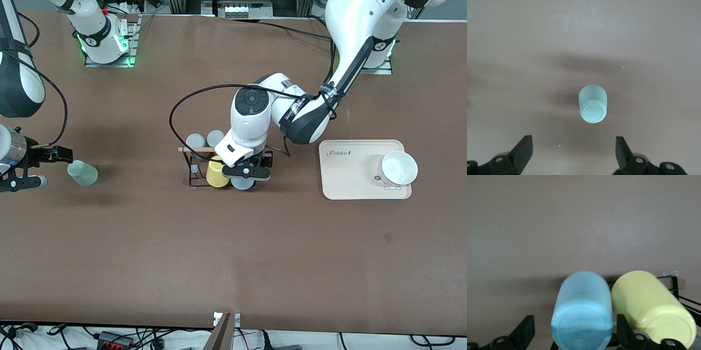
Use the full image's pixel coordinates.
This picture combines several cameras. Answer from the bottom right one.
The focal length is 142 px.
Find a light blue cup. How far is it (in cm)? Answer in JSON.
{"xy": [582, 315], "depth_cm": 13.2}
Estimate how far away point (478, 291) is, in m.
0.286
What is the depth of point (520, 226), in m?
0.281
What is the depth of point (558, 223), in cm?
28.2
